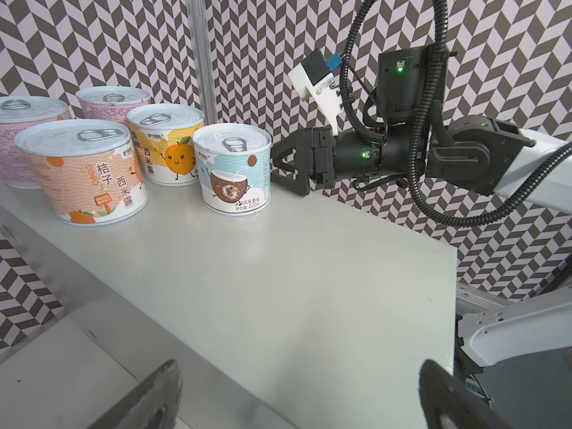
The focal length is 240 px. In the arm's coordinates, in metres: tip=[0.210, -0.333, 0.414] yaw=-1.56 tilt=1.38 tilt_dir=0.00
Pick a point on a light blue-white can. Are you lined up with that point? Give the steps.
Light blue-white can: pixel (232, 146)
Going straight down, the gripper lands at: (288, 421)
Error right in the picture ≈ -0.058 m
Error up in the picture ≈ 0.183 m
Picture right, in the arm's axes = (cos(yaw), sin(yaw)) = (cos(-1.56), sin(-1.56)) = (0.011, -1.000)
Picture up, in the arm's axes = (-sin(yaw), cos(yaw)) = (1.000, 0.011)
Move = error right * picture right + error up * picture up = -0.058 * (0.011, -1.000) + 0.183 * (1.000, 0.011) = (0.182, 0.060) m
Goal = tip + move = (0.210, -0.333) + (0.182, 0.060) = (0.392, -0.273) m
Distance to move = sqrt(0.182^2 + 0.060^2) = 0.192 m
Lined up (within 0.02 m)? 0.192 >= 0.02, so no
